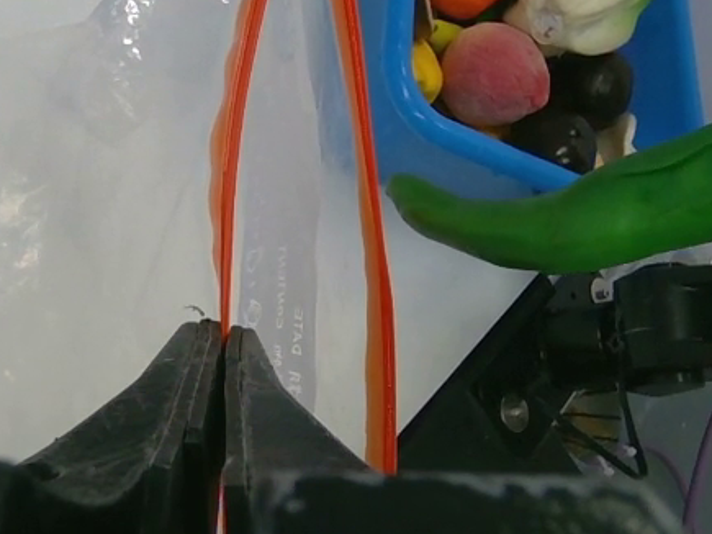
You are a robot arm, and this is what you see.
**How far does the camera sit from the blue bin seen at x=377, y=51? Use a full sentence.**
The distance between the lens and the blue bin seen at x=377, y=51 is 418 millimetres.

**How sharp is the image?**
Slightly soft and grainy

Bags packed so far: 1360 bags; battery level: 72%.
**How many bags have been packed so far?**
So far, 1360 bags have been packed.

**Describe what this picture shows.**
A dark gripper is at the orange-red edge of a clear plastic bag, with a blue bin of fruit and vegetables and a long green pepper-like item nearby.

